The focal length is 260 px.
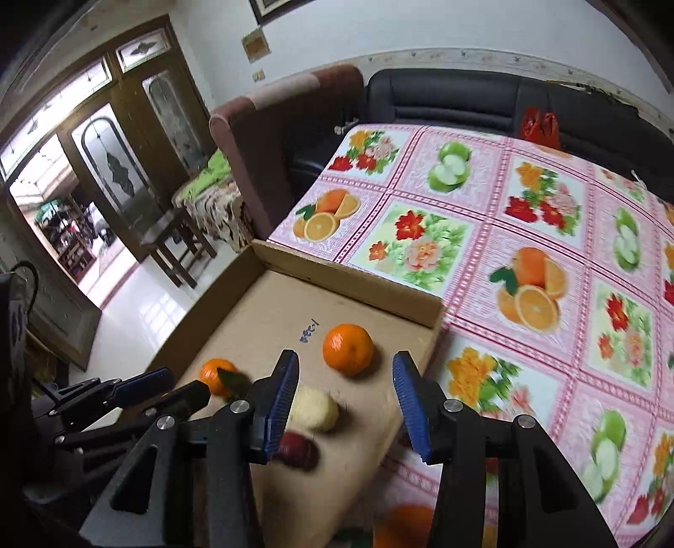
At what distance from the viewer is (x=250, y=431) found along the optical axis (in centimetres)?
6.7

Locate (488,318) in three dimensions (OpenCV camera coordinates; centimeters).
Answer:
(11.9, 2.3, 18.9)

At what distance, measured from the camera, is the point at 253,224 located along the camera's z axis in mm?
1419

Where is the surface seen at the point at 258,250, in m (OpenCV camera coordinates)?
(-0.090, -0.043, 0.263)

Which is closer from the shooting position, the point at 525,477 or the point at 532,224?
the point at 525,477

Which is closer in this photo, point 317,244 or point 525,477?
point 525,477

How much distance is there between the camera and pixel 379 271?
0.809 ft

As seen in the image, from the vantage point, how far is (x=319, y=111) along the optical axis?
3.762ft

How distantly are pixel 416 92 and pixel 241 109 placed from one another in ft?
2.787

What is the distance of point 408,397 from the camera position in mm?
91

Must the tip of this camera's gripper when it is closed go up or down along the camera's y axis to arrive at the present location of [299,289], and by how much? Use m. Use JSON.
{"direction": "up", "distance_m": 0.037}

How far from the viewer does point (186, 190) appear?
180.5 cm

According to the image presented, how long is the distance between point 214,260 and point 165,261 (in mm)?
442

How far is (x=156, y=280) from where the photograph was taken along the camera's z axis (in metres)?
1.892

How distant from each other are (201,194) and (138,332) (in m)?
1.186

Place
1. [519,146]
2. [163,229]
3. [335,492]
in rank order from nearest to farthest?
[335,492] → [519,146] → [163,229]

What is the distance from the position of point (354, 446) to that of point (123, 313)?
2.604 m

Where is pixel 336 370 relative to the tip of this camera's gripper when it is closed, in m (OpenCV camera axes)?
(-0.006, 0.020, 0.048)

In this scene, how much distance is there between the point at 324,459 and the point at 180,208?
1.881m

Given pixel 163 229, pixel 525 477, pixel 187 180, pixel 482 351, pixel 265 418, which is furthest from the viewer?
pixel 187 180

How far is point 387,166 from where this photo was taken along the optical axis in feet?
1.011

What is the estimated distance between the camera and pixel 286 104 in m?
0.987

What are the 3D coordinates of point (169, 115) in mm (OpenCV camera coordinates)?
(-1892, -1912, 1864)

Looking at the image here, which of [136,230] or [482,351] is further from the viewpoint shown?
[136,230]

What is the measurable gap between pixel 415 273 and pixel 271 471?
20.6 centimetres

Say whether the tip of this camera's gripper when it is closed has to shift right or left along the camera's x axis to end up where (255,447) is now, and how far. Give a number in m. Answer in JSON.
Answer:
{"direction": "left", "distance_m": 0.026}

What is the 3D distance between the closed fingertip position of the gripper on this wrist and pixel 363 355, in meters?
0.045
